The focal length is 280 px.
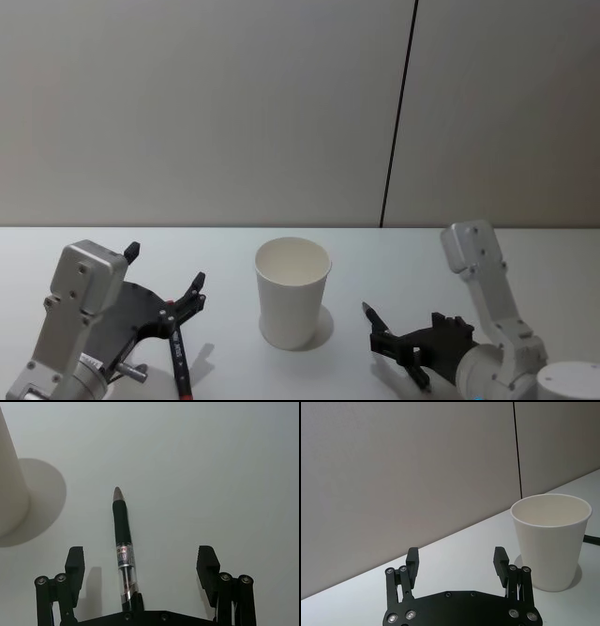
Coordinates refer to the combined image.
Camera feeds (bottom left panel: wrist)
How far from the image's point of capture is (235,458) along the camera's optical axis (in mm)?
276

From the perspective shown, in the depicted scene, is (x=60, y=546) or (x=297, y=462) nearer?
(x=60, y=546)

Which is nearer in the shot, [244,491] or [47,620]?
[47,620]

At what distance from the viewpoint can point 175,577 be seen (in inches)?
8.26

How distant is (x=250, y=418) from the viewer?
1.008ft

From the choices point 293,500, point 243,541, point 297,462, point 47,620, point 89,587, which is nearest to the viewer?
point 47,620

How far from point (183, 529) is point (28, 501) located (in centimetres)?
13.4

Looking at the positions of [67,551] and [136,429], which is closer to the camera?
[67,551]

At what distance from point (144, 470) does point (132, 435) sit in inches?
1.98

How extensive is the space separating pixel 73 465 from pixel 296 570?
0.208 meters

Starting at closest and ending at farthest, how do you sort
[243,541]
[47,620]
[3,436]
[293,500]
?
1. [47,620]
2. [3,436]
3. [243,541]
4. [293,500]

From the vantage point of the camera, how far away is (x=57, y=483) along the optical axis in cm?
24.7

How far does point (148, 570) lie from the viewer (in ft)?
0.692

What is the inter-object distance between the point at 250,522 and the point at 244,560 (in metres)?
0.036

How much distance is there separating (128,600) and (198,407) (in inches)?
9.10

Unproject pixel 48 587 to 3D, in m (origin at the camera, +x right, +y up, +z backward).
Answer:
(-0.054, -0.039, -0.144)

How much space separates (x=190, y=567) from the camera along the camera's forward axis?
0.215 meters

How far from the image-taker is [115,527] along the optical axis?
21.9 cm

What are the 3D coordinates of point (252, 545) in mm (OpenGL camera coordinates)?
(81, -25, -228)

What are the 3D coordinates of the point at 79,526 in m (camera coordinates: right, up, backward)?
(-0.059, -0.010, -0.225)

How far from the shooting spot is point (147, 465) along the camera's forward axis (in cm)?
26.4

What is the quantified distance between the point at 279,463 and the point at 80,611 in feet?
0.740

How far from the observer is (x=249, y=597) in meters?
0.143
